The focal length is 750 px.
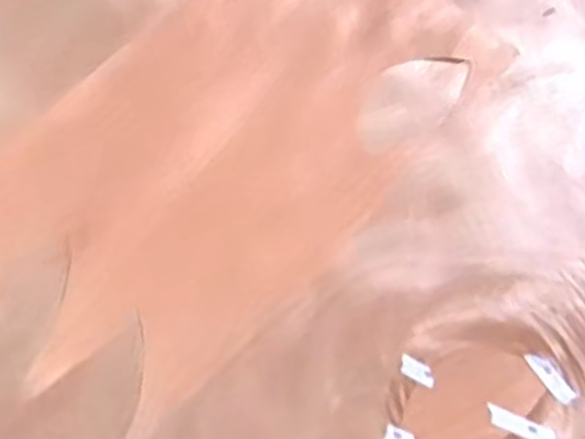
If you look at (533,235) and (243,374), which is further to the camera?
(533,235)

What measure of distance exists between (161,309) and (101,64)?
0.225 m

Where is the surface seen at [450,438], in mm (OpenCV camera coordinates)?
(109, 159, 589)

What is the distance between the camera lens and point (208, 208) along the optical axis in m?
0.617

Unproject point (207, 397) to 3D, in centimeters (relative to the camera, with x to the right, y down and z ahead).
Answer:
(-6.6, 13.6, 58.0)

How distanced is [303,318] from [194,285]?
8.8 centimetres

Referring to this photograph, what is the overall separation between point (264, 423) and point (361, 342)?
0.319 ft

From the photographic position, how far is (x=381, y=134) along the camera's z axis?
66.2cm

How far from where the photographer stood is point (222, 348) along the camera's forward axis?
1.939 feet

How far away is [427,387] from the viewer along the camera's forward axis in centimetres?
59.9

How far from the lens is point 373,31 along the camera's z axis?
2.267ft

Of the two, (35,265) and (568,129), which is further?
(568,129)

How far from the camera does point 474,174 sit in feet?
2.182

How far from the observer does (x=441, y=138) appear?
0.669 meters

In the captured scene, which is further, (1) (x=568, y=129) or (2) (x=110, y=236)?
(1) (x=568, y=129)

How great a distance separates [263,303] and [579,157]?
0.283 m

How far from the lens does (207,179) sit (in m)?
0.625

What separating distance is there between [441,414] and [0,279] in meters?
0.350

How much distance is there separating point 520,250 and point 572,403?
0.119m

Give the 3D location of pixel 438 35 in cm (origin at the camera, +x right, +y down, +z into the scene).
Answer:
(12.2, -16.1, 70.0)

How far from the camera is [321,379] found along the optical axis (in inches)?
23.47
